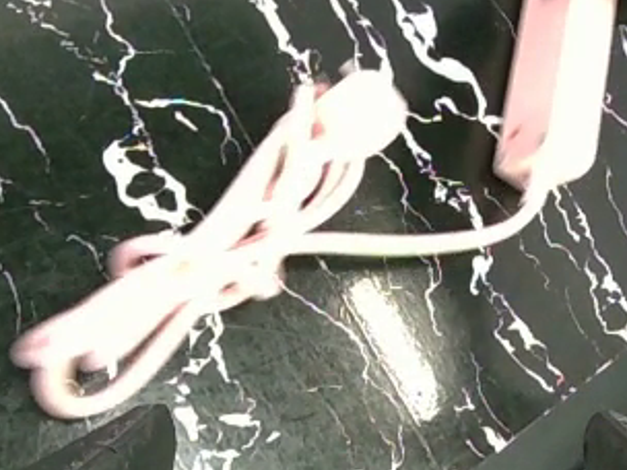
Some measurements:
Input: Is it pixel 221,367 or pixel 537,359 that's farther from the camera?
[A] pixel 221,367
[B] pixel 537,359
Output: B
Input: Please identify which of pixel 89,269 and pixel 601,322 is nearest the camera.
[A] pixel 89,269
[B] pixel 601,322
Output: A
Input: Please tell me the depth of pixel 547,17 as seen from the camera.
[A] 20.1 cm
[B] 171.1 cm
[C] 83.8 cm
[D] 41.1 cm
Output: D
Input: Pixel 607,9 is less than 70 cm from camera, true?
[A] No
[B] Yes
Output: B
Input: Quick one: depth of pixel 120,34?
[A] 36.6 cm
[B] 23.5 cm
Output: A
